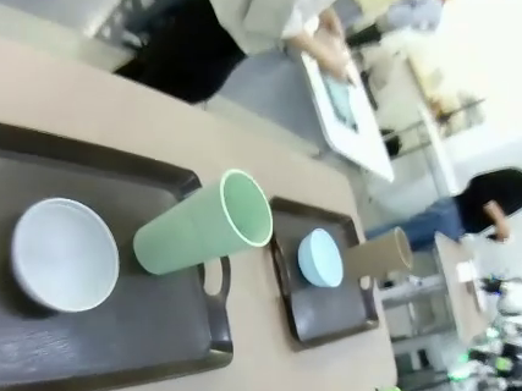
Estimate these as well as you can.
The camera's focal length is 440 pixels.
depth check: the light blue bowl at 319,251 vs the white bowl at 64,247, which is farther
The light blue bowl, it's more distant.
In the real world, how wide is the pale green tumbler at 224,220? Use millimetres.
About 78 millimetres, judging by the image.
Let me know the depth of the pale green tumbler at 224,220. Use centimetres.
Looks like 46.6 centimetres.
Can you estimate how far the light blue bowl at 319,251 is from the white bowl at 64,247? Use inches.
Estimated: 21.6 inches.
